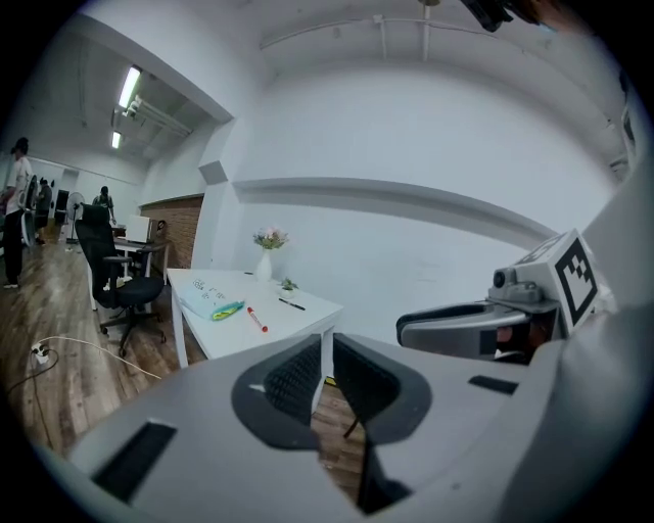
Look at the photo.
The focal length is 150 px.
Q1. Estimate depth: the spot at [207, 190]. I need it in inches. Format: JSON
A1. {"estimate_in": 50.9}

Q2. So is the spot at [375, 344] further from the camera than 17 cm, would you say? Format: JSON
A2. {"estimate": false}

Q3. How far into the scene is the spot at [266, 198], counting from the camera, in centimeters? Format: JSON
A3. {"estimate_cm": 121.8}

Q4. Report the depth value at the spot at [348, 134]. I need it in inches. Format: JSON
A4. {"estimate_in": 32.6}

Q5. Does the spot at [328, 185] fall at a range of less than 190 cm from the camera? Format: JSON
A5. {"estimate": true}

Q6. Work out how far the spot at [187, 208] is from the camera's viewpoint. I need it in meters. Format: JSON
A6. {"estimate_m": 1.821}

